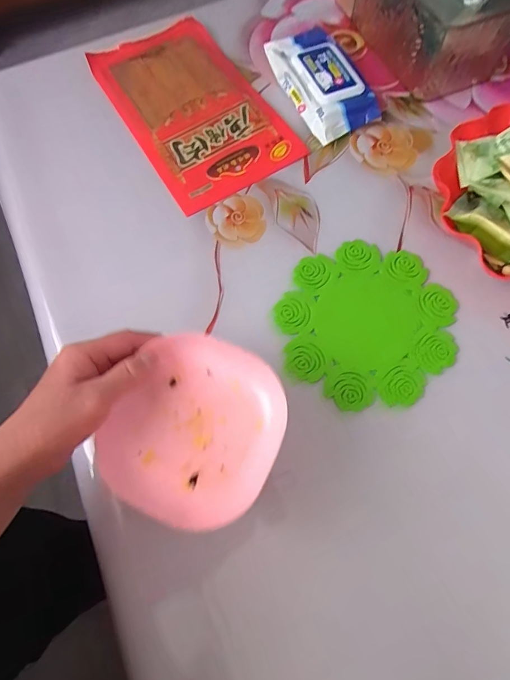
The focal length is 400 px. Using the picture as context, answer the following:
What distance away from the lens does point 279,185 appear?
1.492ft

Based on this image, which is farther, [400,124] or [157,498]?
[400,124]

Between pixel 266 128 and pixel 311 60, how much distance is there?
109 millimetres

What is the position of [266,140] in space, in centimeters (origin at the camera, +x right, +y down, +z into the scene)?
(1.4, -24.0, 47.5)

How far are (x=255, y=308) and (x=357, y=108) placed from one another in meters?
0.282

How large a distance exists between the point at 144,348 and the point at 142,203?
2.427 ft

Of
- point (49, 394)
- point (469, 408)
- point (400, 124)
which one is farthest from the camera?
point (400, 124)

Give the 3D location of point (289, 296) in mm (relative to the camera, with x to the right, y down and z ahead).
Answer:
(35, -44, 401)

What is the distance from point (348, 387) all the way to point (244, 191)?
0.248 m

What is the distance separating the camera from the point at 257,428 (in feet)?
0.967

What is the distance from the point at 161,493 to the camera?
285mm

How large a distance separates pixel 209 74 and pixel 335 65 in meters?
0.161

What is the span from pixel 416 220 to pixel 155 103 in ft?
1.099

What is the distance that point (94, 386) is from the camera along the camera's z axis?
27.1 cm

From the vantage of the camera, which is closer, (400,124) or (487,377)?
(487,377)

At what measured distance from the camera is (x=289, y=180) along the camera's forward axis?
1.502ft

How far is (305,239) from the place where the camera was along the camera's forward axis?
43.0cm

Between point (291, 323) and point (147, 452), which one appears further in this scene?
point (291, 323)

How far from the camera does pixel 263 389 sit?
0.302 metres

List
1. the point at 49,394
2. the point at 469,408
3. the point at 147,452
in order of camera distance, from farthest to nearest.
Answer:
1. the point at 469,408
2. the point at 147,452
3. the point at 49,394

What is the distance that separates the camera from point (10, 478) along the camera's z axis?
24.8 cm

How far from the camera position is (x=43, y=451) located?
257mm

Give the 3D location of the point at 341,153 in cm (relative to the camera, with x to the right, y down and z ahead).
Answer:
(10.3, -22.1, 47.0)
